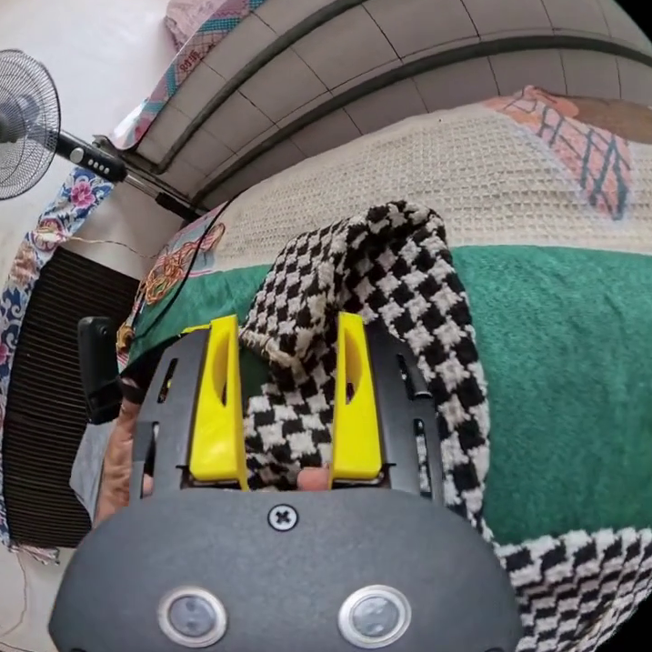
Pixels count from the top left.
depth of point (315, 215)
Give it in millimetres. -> Around 412 mm.
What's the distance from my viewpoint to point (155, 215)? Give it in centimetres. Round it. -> Point (155, 215) sits about 109 cm away.
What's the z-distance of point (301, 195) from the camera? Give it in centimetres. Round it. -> Point (301, 195) sits about 46 cm away.
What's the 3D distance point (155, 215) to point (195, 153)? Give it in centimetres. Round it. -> Straight line: 39 cm.
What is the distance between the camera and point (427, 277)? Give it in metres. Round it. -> The camera is 0.22 m from point (427, 277).
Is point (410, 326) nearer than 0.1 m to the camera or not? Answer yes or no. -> No.
